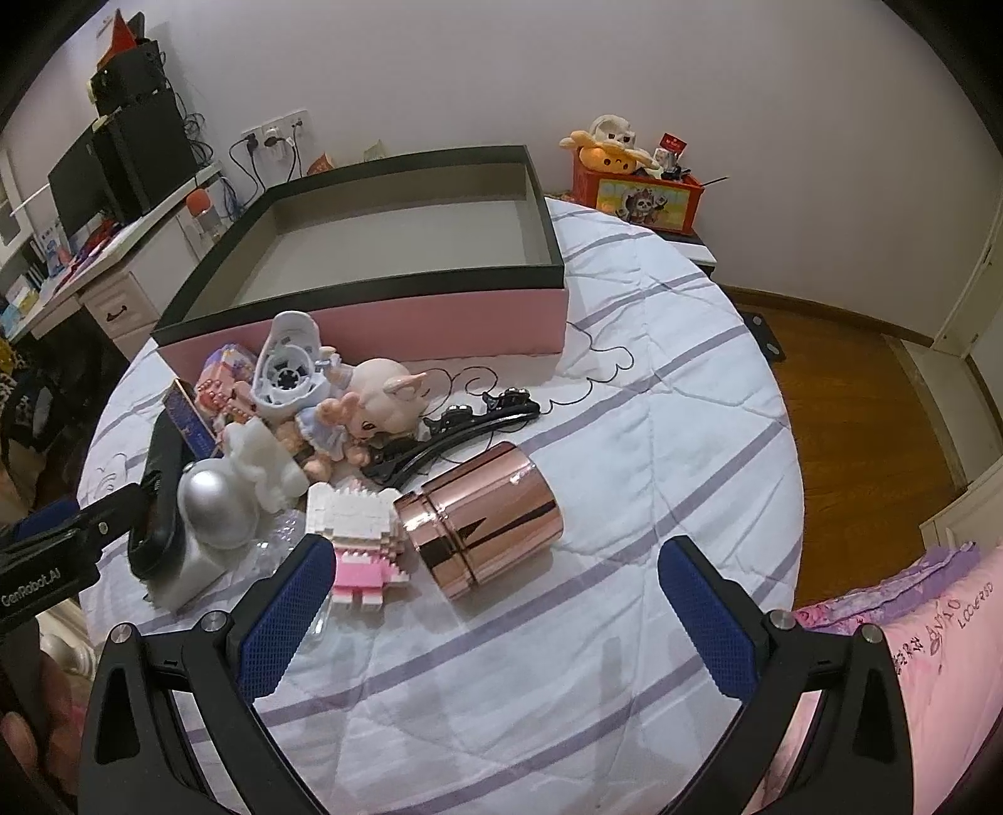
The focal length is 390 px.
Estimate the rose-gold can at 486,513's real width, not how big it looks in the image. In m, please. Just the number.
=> 0.051
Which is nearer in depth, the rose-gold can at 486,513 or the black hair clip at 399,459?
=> rose-gold can
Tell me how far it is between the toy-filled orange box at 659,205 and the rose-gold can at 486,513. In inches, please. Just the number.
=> 40.1
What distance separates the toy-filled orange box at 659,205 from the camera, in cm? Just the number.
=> 81.8
